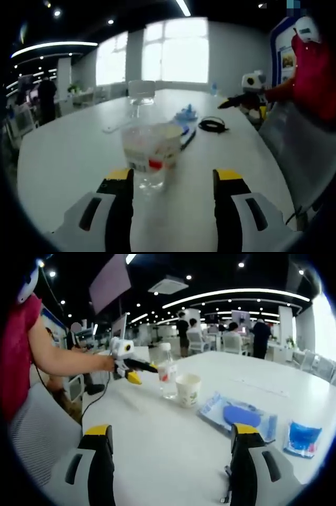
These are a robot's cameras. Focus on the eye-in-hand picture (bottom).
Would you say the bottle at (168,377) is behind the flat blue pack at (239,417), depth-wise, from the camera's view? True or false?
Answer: True
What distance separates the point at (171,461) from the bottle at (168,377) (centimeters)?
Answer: 23.1cm
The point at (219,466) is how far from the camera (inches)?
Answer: 5.3in
